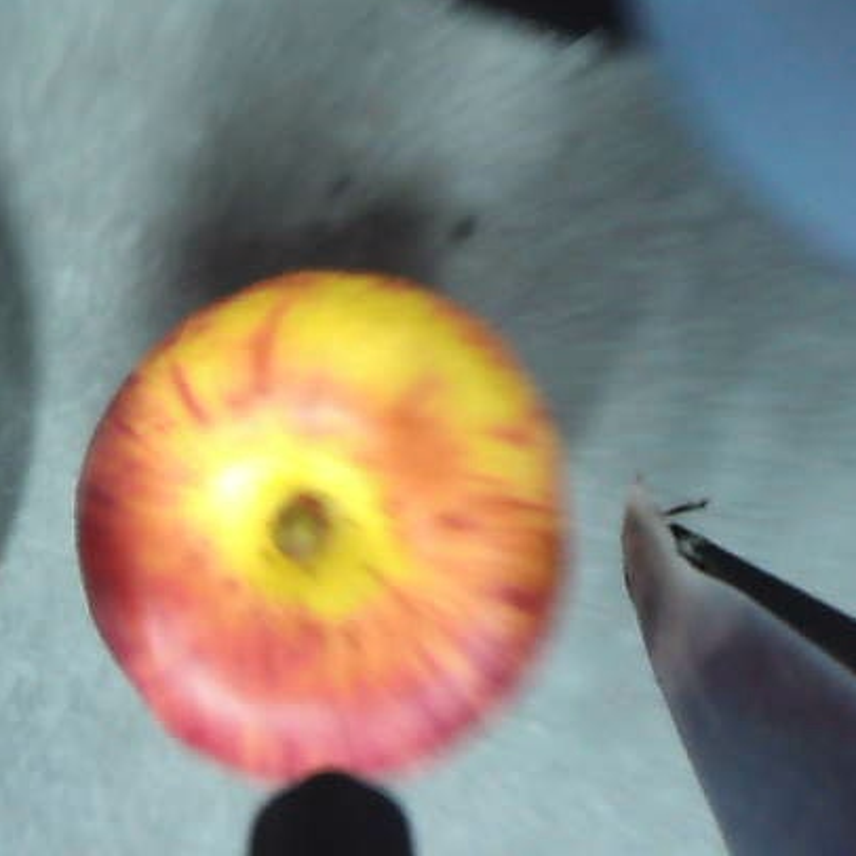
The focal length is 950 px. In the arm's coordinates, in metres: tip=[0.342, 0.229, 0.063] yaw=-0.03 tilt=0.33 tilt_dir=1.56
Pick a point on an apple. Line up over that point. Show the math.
Apple: pixel (325, 513)
Spot straight below the gripper: (315, 530)
Gap right in the image: about 0.001 m
Gap up in the image: about 0.004 m
Image right, in the arm's axes = (cos(yaw), sin(yaw)) = (cos(-0.03), sin(-0.03)) = (1.000, -0.030)
Image up, in the arm's axes = (-sin(yaw), cos(yaw)) = (0.030, 1.000)
Move = gap right * image right + gap up * image up = 0.001 * (1.000, -0.030) + 0.004 * (0.030, 1.000) = (0.001, 0.004) m
Target = tip + move = (0.342, 0.229) + (0.001, 0.004) = (0.343, 0.233) m
Length of the move = sqrt(0.001^2 + 0.004^2) = 0.004 m
Lined up before moving (within 0.02 m)? 0.004 < 0.02, so yes
